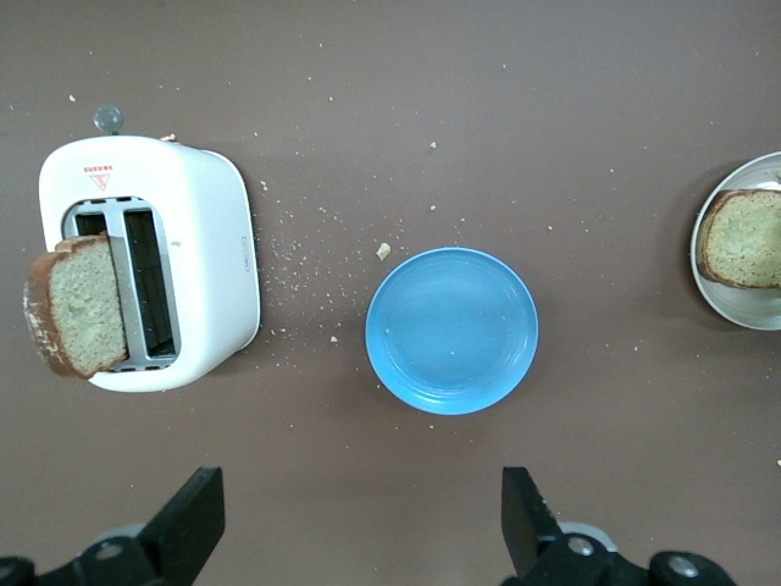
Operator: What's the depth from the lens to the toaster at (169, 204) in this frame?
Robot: About 15.2 inches
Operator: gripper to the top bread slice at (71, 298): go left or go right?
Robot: Left
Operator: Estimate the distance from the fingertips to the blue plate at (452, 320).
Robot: About 15.8 inches
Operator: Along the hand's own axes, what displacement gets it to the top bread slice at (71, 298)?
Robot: Left by 9.1 inches, up by 1.8 inches, forward by 7.5 inches
